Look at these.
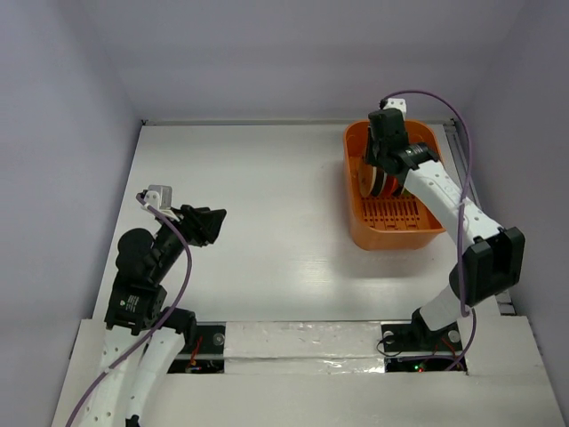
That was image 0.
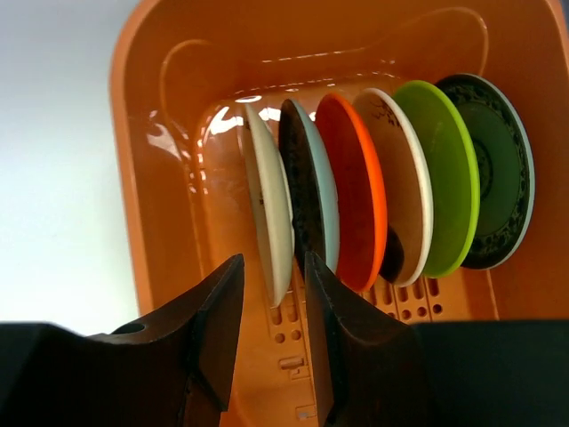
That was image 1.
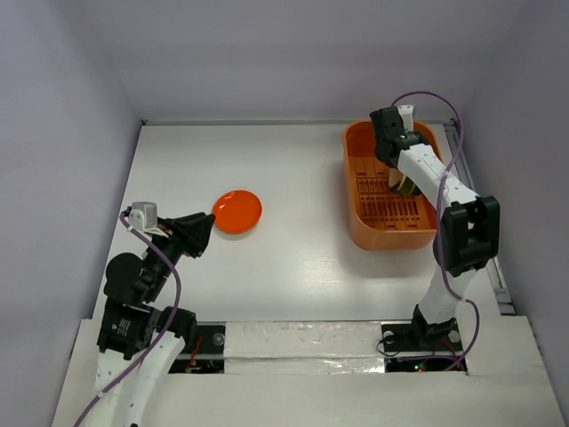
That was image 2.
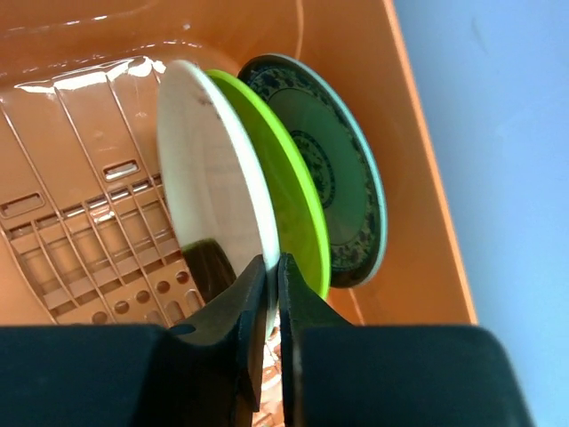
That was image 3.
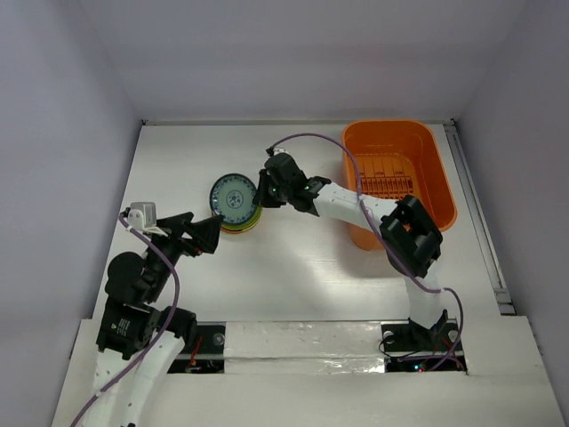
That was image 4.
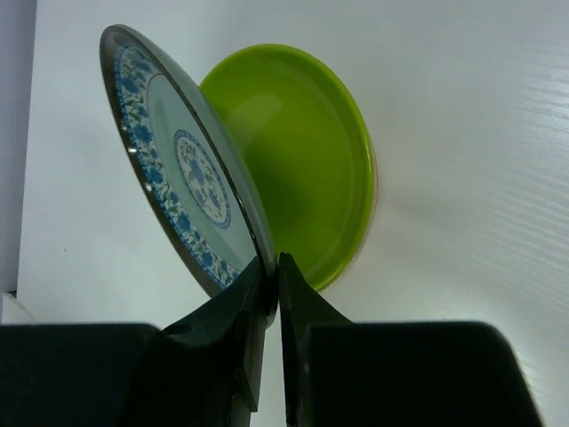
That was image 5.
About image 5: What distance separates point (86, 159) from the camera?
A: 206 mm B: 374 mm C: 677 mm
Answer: B
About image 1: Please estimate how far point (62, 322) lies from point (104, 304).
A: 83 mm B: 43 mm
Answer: B
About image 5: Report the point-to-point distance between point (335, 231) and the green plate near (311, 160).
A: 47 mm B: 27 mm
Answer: A
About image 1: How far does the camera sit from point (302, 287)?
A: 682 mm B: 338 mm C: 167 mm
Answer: B
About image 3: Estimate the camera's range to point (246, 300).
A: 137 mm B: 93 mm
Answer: B
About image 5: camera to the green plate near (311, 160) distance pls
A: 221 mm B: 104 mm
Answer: A
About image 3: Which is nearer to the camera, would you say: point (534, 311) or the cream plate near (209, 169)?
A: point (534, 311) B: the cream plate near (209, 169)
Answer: B
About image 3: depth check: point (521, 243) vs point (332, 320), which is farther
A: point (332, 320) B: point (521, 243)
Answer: B
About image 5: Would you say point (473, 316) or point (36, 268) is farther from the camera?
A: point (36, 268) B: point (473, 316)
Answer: A
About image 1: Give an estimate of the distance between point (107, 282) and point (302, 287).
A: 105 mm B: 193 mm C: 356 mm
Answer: B
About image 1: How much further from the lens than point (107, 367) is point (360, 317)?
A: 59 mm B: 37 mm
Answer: B
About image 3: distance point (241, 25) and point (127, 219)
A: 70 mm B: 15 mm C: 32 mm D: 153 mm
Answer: D
